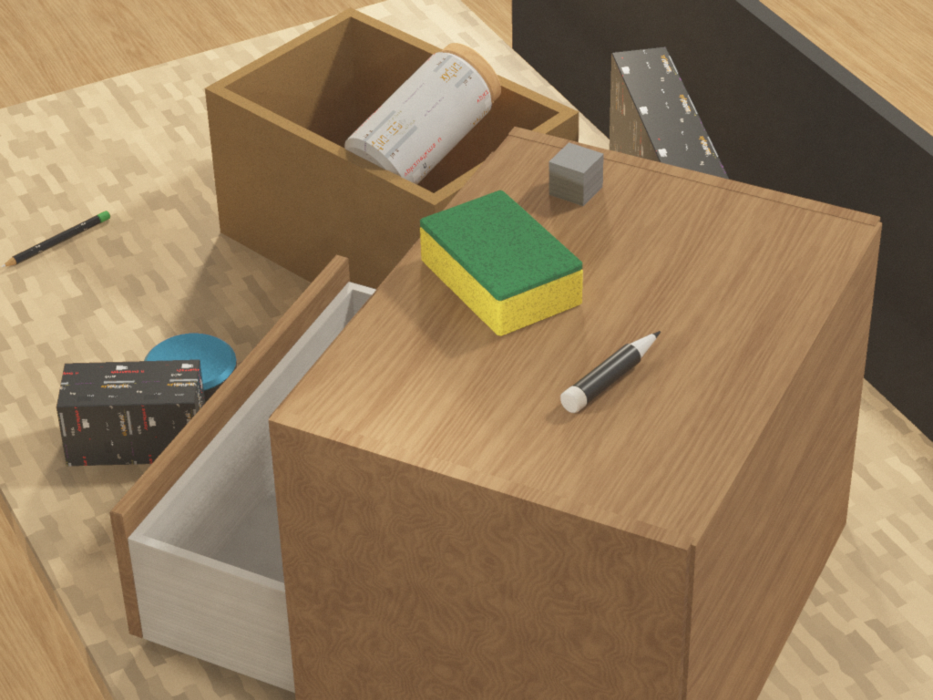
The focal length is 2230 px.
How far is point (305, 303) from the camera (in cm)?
190.2
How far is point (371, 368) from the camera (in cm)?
157.0
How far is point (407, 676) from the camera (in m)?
1.626
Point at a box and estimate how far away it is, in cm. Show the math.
Pixel: (126, 409)
Opposite edges: (129, 362), (132, 464)
Apparent size = sqrt((132 - 129)**2 + (464 - 362)**2) = 102 px
Real size ~ 9.0 cm
Distance = focal length * real size / apparent size = 2230 * 9.0 / 102 = 196.8 cm
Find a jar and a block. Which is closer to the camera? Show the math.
Jar: at (428, 113), depth ~ 203.6 cm
Block: at (576, 174), depth ~ 170.5 cm
Comparison: 170.5 < 203.6
Closer to the camera: block
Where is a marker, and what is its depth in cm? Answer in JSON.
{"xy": [606, 374], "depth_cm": 153.7}
